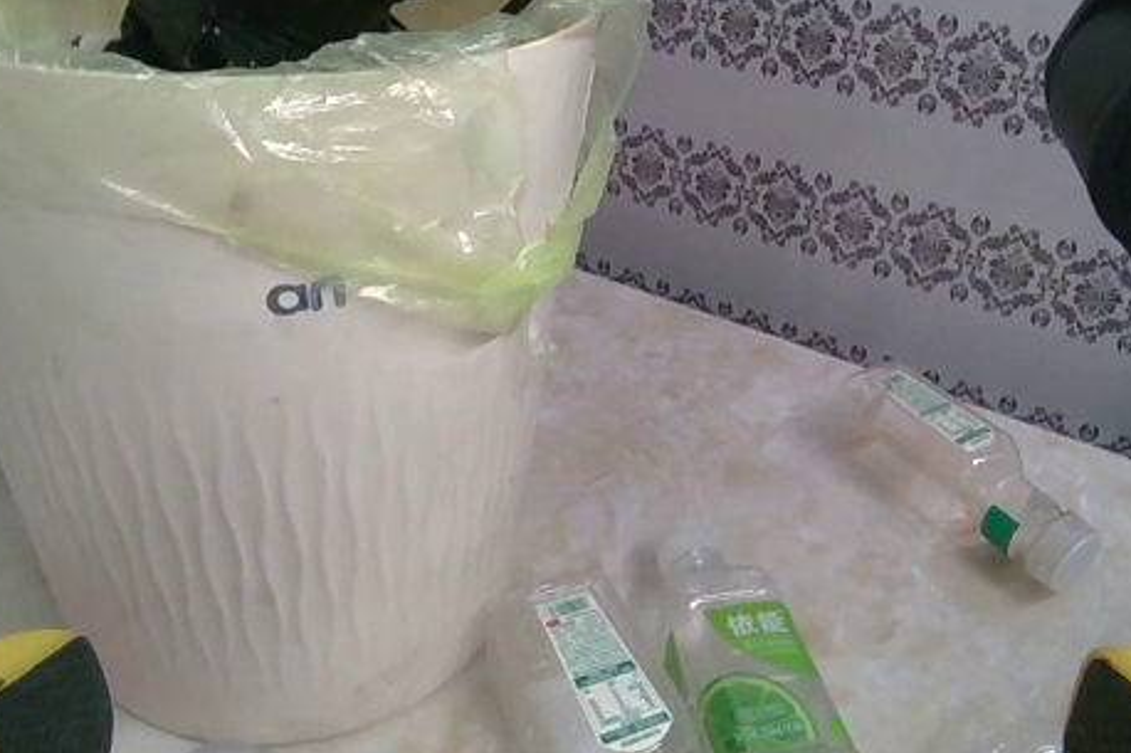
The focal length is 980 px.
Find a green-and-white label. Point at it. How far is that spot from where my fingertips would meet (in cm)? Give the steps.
Where the fingertips would meet: at (587, 688), depth ≈ 9.4 cm
Green-and-white label: at (630, 722), depth ≈ 37.2 cm
Forward = object depth - fingertip depth = 37.2 - 9.4 = 27.8 cm
Right of the fingertips ≈ 1.9 cm
Down from the fingertips ≈ 11.5 cm
Total distance = √(forward² + right² + down²) = √(27.8² + 1.9² + 11.5²) = 30.1 cm
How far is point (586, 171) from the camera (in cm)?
34.2
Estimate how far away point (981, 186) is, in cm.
69.1
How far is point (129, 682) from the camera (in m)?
0.401
